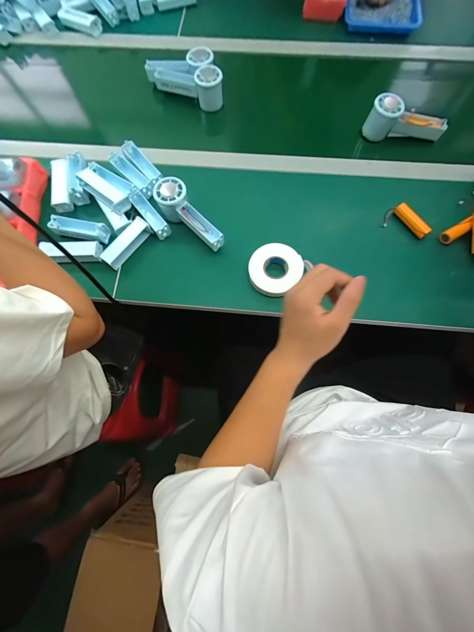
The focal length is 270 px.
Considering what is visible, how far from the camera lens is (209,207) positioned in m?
0.64

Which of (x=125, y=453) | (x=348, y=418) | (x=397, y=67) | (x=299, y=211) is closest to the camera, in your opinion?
(x=348, y=418)

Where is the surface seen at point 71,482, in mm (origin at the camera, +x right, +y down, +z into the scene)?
(-588, 592, 954)

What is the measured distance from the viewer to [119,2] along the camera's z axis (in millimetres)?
658

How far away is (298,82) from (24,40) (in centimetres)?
74.4

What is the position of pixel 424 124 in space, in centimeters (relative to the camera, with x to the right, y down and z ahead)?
(37.0, -37.8, 53.0)

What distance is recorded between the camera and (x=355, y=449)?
0.907ft

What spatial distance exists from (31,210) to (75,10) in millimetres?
576

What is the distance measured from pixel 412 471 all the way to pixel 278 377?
17.2cm

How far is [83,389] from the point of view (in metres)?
0.51

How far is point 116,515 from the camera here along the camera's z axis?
2.497 ft

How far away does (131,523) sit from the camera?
730 mm

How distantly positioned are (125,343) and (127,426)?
0.30 m

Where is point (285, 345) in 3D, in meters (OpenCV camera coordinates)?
(0.064, 0.038, 0.354)

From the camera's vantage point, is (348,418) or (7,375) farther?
(348,418)

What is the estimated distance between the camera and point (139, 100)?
972 mm

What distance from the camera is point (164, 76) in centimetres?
58.6

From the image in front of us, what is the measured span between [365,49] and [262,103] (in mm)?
465

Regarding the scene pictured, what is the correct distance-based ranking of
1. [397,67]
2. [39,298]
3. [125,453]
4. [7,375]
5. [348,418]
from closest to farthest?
[7,375] < [39,298] < [348,418] < [397,67] < [125,453]

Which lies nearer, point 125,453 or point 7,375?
point 7,375

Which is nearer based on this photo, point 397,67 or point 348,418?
point 348,418

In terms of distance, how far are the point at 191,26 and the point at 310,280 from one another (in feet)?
3.23

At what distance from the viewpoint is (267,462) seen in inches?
13.10
